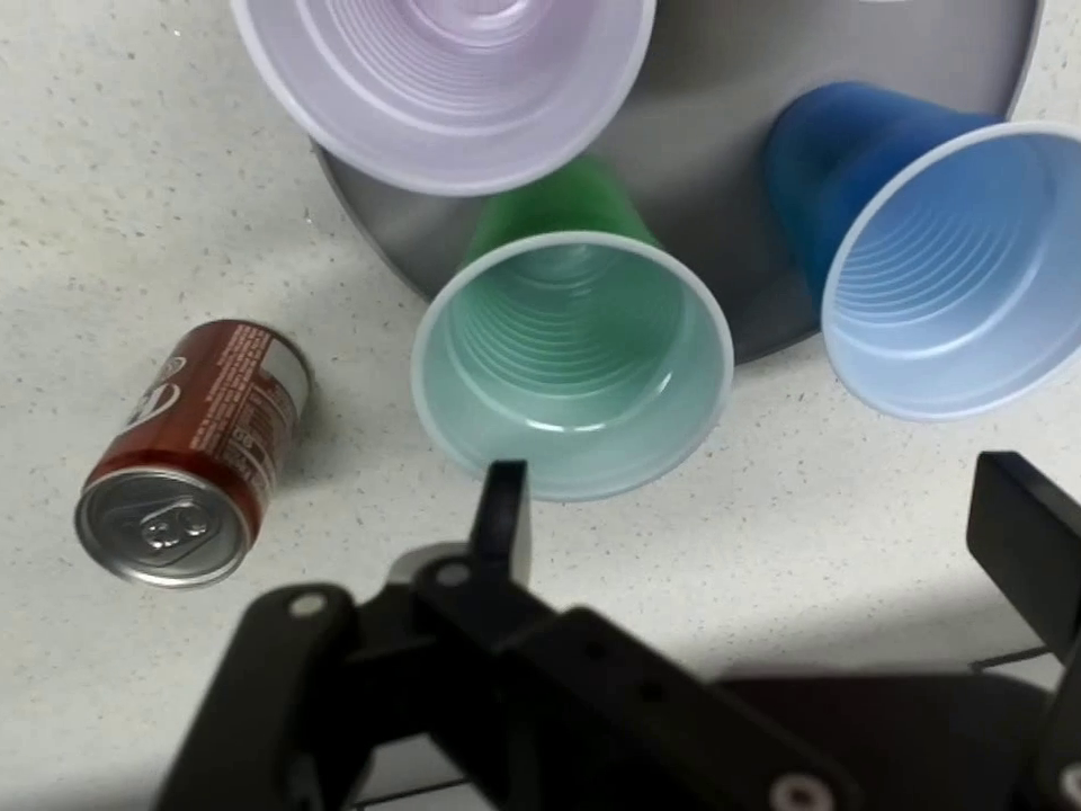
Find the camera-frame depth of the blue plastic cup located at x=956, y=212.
28.4 centimeters
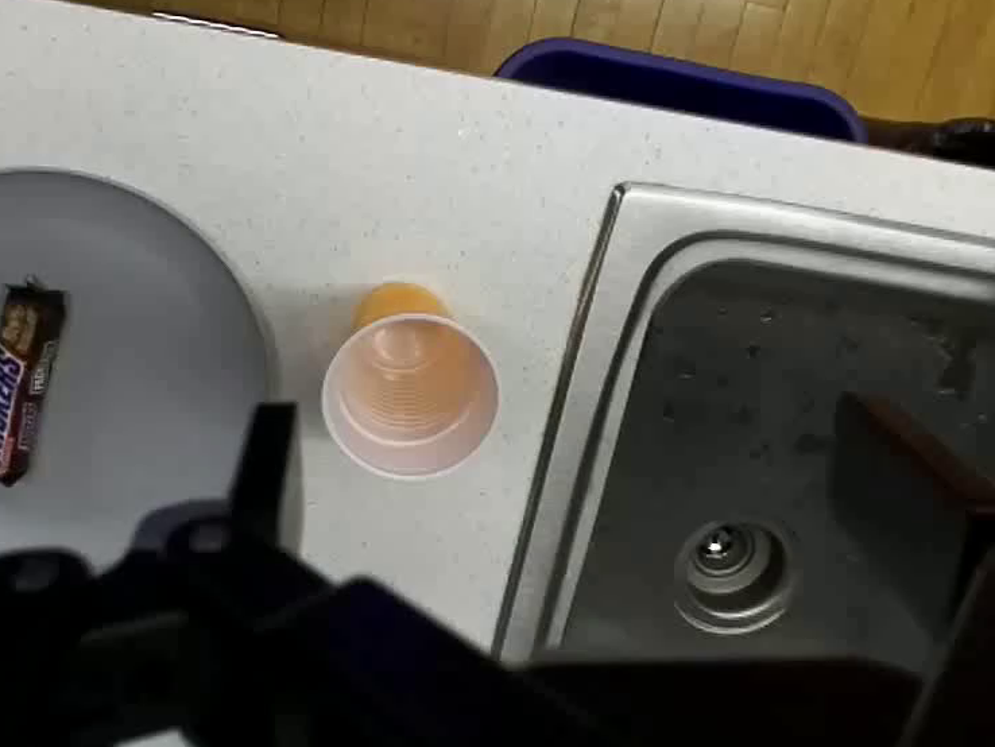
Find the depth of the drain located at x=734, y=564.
68.9 centimeters
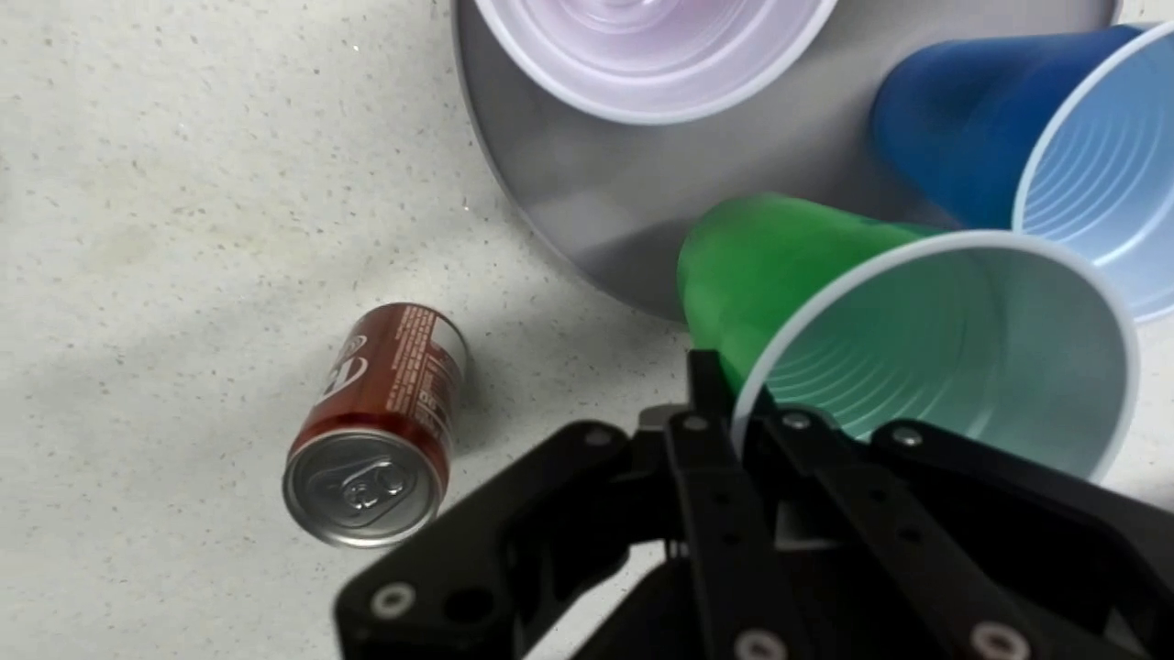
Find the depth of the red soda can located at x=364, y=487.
23.4 centimeters
